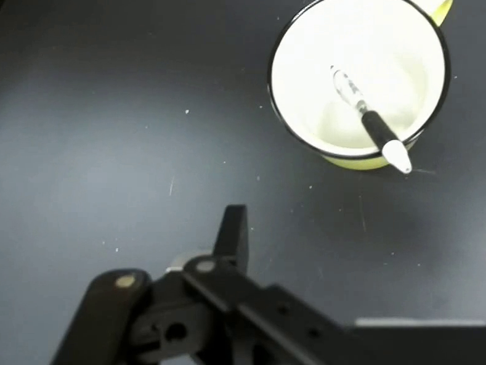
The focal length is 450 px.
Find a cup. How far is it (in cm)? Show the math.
Pixel: (365, 31)
Endpoints: (268, 69), (450, 76)
Size in pixels = √((450 − 268)² + (76 − 69)²) = 182 px
True size ≈ 9.6 cm
Distance from the camera = focal length × true size ÷ size in pixels = 450 × 9.6 ÷ 182 = 23.7 cm
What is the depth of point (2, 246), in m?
0.372
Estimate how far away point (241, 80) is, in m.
0.348
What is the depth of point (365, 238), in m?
0.312
